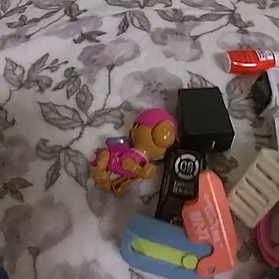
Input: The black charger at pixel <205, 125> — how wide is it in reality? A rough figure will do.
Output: 4 cm
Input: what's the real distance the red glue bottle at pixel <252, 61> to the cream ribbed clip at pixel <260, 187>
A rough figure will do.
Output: 15 cm
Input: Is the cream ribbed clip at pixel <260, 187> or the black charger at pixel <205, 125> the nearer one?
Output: the cream ribbed clip
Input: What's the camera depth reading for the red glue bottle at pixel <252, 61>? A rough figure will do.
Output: 27 cm
